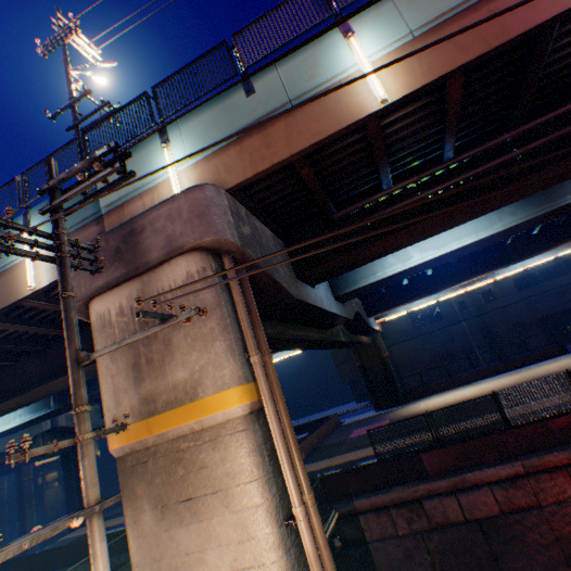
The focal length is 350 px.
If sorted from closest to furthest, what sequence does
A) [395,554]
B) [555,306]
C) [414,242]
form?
[414,242]
[395,554]
[555,306]

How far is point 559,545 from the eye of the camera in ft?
37.6

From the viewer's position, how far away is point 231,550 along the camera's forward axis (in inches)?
232

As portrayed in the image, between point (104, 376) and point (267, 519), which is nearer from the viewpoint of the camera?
point (267, 519)

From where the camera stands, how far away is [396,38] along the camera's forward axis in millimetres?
6971

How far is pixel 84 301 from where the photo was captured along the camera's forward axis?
779 cm

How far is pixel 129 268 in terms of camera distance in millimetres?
7425

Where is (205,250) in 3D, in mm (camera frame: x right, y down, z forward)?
(-1642, -742, 7105)

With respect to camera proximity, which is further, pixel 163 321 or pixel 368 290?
pixel 368 290

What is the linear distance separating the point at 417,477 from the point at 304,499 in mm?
8713

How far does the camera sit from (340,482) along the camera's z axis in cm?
1416

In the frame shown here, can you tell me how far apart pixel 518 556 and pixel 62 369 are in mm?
17120

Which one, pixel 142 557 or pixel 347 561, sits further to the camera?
pixel 347 561

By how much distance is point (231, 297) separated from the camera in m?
7.21

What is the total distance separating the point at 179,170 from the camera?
27.8 feet

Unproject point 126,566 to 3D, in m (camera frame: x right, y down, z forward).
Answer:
(-6.70, 11.76, 15.24)

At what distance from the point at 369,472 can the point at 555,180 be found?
39.2 ft

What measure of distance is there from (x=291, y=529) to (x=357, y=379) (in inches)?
1817

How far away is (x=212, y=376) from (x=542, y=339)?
4520 centimetres

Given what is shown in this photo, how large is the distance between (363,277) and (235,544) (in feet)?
37.3

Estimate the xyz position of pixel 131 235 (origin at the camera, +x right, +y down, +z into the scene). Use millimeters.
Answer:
(-3364, -1123, 7560)

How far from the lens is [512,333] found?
41479 millimetres

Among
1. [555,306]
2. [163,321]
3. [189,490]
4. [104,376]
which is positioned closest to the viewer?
[163,321]
